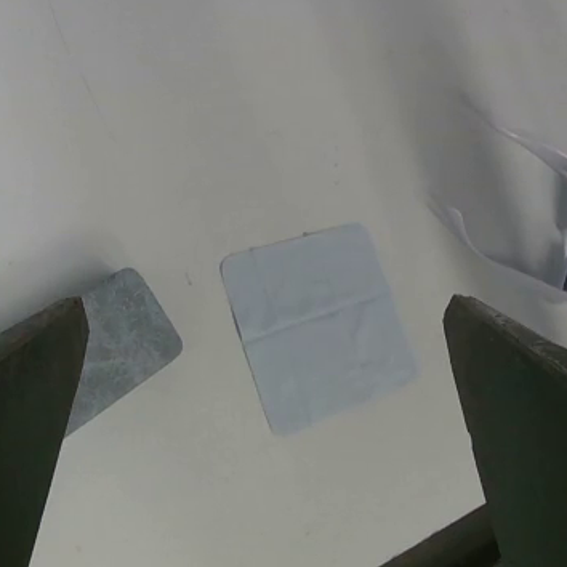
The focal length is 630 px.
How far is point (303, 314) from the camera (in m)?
0.477
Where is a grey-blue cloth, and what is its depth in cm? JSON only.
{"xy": [322, 337], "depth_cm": 47.9}
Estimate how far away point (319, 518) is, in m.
0.439
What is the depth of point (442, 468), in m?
0.494
